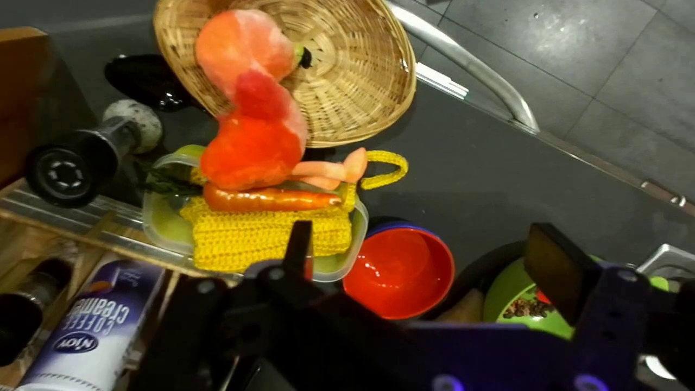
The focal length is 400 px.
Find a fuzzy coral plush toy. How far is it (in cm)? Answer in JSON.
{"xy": [247, 56], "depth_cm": 34.8}
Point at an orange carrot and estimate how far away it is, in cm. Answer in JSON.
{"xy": [264, 200], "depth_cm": 39.4}
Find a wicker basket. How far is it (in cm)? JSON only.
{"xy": [353, 93], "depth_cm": 42.1}
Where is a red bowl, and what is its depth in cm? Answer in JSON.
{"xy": [399, 278], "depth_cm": 55.1}
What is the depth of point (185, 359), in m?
0.083
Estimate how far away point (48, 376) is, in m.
0.351
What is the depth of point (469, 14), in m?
1.221
